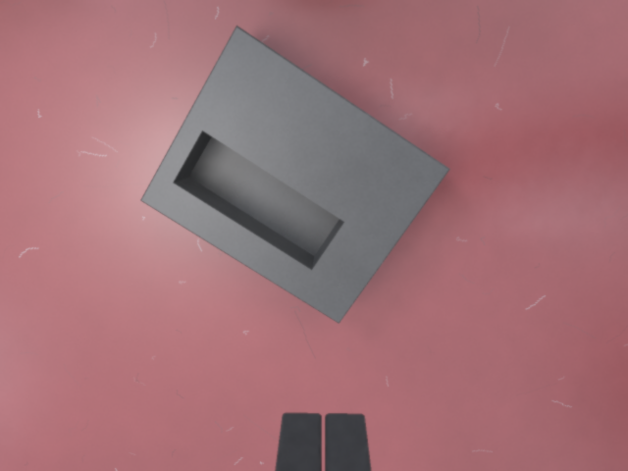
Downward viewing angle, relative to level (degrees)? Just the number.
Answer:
76
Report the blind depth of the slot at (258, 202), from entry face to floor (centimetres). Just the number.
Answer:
1.6
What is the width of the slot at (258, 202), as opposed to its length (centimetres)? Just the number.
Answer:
1.9
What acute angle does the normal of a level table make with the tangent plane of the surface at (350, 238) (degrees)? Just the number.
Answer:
90
